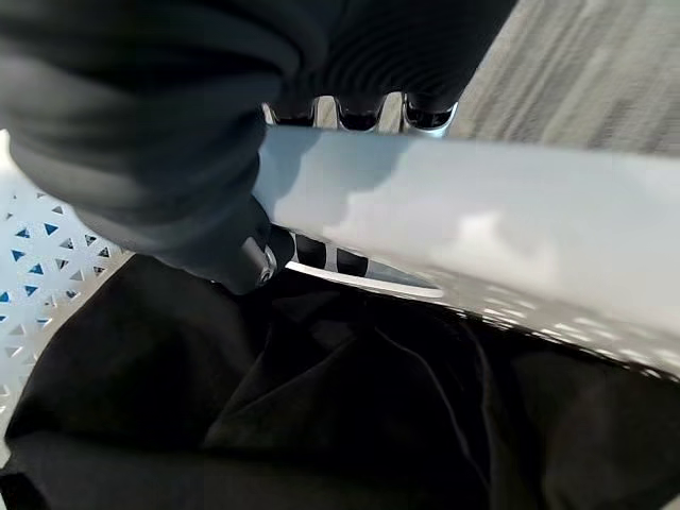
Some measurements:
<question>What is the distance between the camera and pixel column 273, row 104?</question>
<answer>7.7 cm</answer>
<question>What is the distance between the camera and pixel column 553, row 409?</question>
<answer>13.1 cm</answer>
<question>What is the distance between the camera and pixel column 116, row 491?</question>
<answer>11.6 cm</answer>
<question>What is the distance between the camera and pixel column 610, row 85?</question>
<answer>51.6 cm</answer>
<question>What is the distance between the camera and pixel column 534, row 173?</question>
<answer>6.5 cm</answer>
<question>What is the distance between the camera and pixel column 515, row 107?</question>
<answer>59.1 cm</answer>
